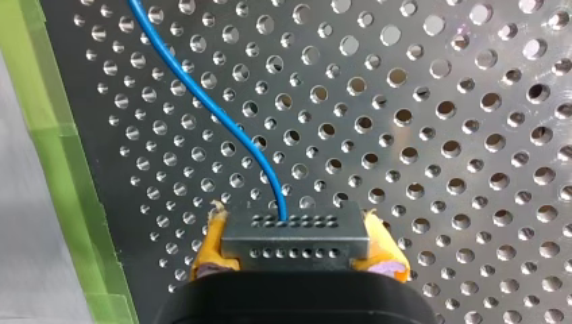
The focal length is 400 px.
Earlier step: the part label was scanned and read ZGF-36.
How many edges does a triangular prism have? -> Nine edges.
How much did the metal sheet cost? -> Can't tell from the photo.
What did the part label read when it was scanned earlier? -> The part label read ZGF-36.
I'm trying to tell which is farther from the camera, the connector seen at x=296, y=232 or the spot at x=549, y=197. Return JSON. -> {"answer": "spot at x=549, y=197"}
What depth does the camera see the spot at x=240, y=290 at (cm)? Return JSON. -> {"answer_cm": 8.2}
I need the actual distance from the spot at x=81, y=100 to the connector seen at x=296, y=232, not the on-screen one. Use cm. Return JSON. -> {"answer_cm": 20.3}
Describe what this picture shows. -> A grey block with small holes and a blue cable sits between yellow-orange gripper fingers over a metal sheet full of round holes, with green tape along the left side.
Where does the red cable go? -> The cable is blue, not red, and it runs down to the grey block.
